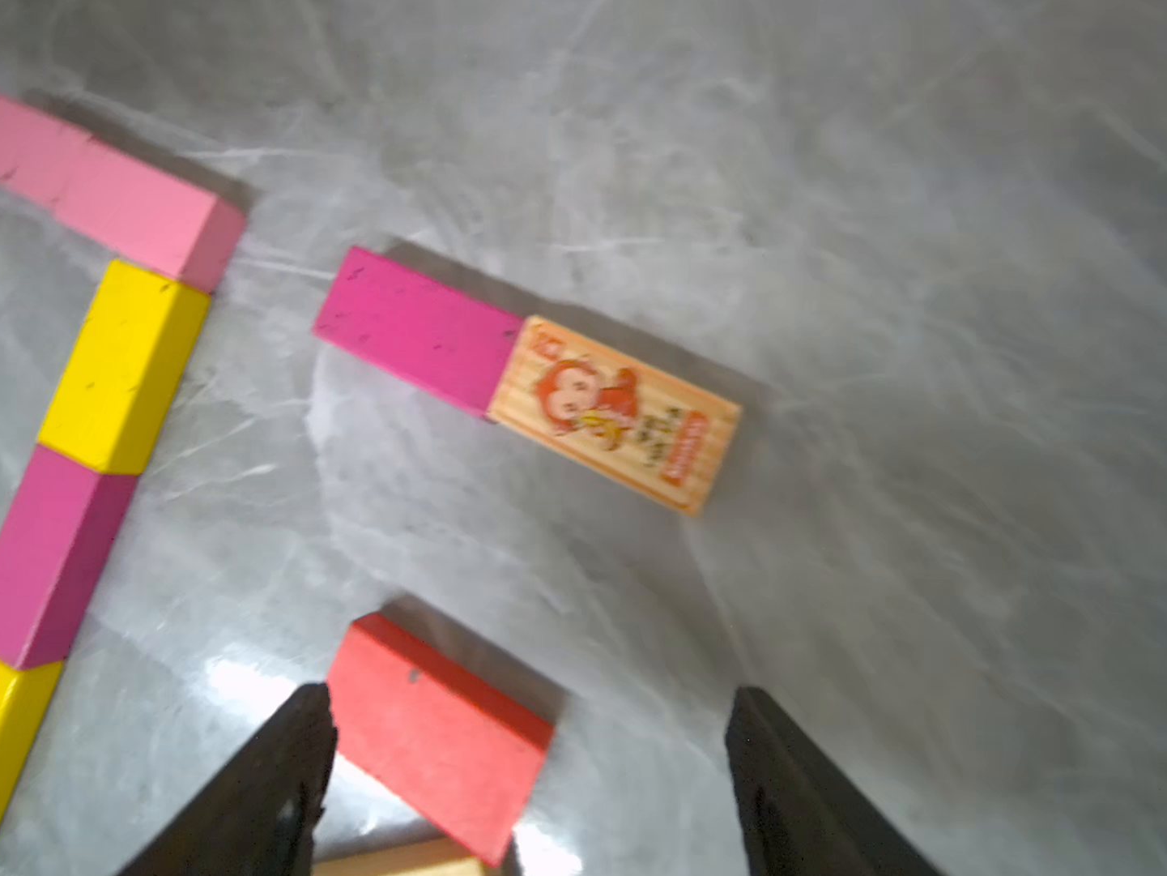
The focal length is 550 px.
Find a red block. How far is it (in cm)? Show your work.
Position in the image: (440, 737)
Opposite edges: (330, 669), (527, 800)
Apparent size = √((527 − 330)² + (800 − 669)²) = 237 px
True size ≈ 6.0 cm
Depth = focal length × true size ÷ apparent size = 550 × 6.0 ÷ 237 = 13.9 cm
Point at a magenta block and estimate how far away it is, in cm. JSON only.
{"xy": [68, 506], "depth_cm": 17.0}
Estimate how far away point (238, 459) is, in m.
0.178
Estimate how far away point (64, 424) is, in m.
0.175
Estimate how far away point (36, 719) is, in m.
0.175
